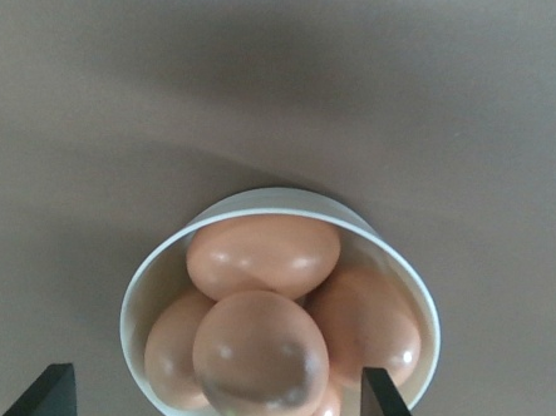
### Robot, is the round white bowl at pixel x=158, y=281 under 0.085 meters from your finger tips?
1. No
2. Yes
2. Yes

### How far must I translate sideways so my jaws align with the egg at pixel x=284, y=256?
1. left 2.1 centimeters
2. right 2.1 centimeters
2. right 2.1 centimeters

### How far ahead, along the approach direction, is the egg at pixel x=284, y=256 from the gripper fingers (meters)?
0.010 meters

